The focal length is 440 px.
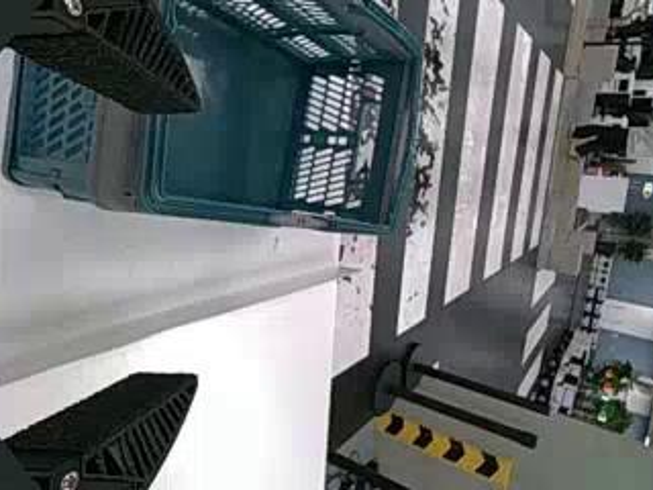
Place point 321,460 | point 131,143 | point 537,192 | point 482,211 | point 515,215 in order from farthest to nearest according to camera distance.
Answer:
point 537,192, point 515,215, point 482,211, point 321,460, point 131,143

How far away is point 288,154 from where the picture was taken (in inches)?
21.69

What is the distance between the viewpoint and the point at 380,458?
8.962 feet

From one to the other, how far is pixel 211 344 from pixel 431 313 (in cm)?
276.7

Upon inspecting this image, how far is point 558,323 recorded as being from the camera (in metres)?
9.603

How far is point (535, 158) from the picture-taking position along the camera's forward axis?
4.859 m

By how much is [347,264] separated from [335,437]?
0.939 meters

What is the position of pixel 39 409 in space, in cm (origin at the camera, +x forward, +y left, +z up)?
(37.7, 23.0, -13.3)

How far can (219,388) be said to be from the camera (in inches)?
20.90

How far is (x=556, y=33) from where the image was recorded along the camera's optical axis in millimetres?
4661

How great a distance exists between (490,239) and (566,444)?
1937 mm

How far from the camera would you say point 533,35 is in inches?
154.99

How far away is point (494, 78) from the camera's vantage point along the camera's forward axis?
3.300 metres

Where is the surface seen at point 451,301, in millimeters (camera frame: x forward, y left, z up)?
(3409, -990, -441)

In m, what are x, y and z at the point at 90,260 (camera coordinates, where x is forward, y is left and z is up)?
(0.392, 0.198, -0.013)

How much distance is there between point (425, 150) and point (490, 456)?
1734 millimetres

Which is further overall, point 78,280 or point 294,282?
point 294,282

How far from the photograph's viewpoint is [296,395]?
2.149 feet

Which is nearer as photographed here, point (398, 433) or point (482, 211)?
point (398, 433)

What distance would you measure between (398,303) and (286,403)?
6.767 feet

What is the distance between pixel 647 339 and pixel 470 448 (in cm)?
1375.0

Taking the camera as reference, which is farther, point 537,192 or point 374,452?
point 537,192

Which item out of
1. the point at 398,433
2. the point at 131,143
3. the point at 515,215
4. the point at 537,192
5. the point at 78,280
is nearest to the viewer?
the point at 131,143
